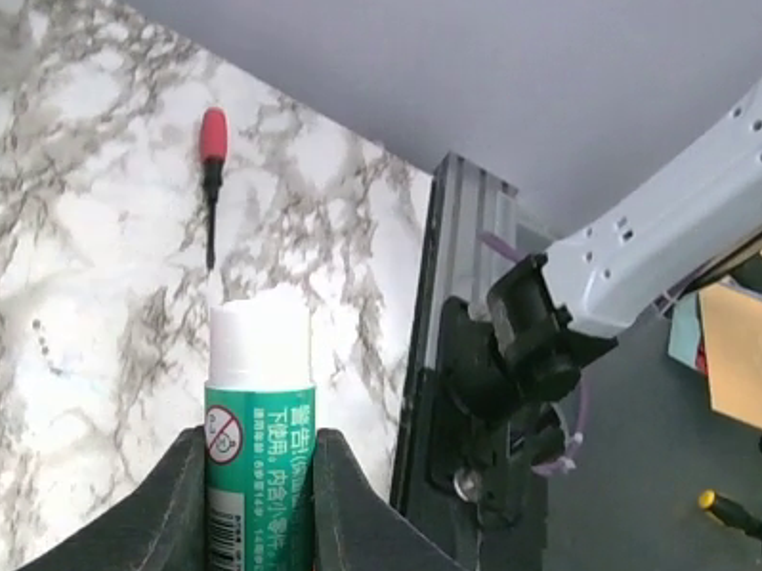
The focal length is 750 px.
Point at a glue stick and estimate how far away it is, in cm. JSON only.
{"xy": [260, 428], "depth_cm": 12.2}
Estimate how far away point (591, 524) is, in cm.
62.1
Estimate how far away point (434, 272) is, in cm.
70.5
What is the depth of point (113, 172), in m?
0.591
